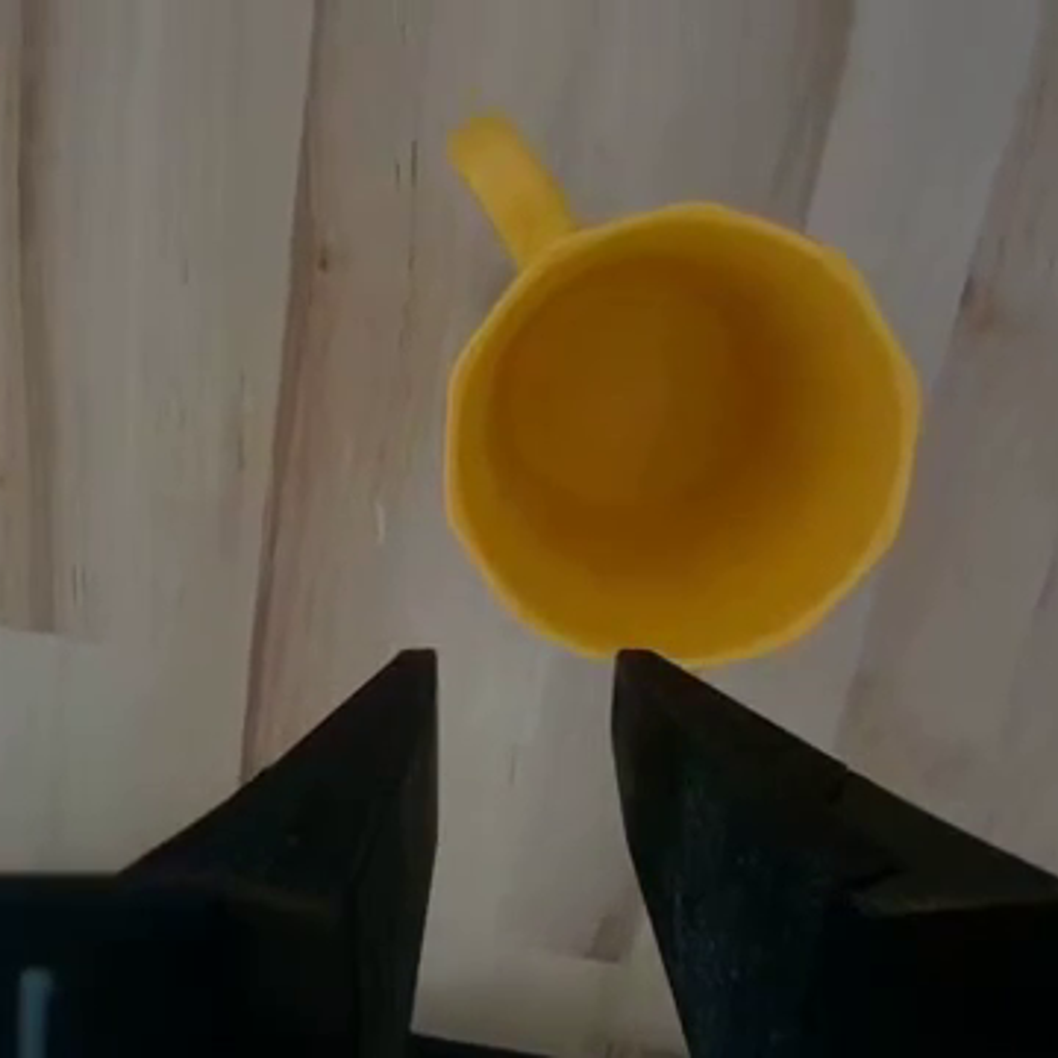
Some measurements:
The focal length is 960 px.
<question>Which side of the yellow handle is the midpoint between the yellow handle and the yellow-orange mug, right or left?</question>
<answer>Right</answer>
<question>Which side of the yellow handle, left or right in the camera view, faces away from the yellow-orange mug?</question>
<answer>Left</answer>
